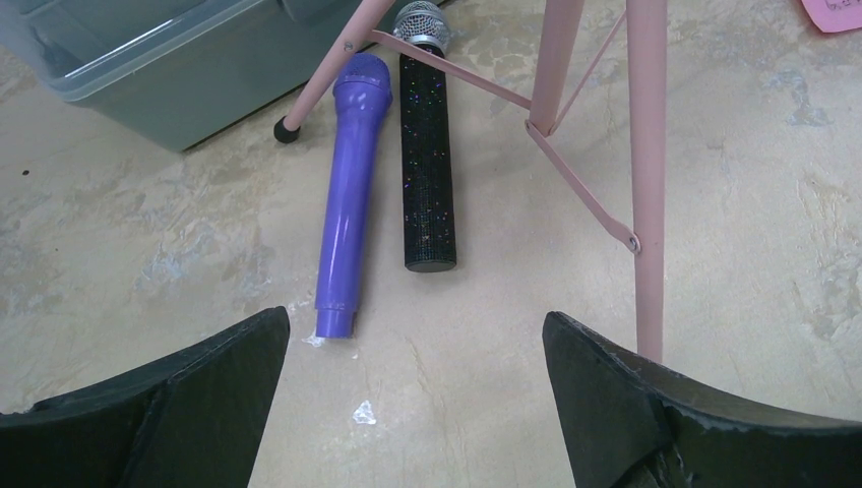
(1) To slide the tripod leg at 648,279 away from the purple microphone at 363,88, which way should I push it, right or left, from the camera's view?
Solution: Right
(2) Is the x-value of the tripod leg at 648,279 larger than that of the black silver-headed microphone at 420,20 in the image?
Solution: Yes
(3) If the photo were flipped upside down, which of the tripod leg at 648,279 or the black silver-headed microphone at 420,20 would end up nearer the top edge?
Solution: The tripod leg
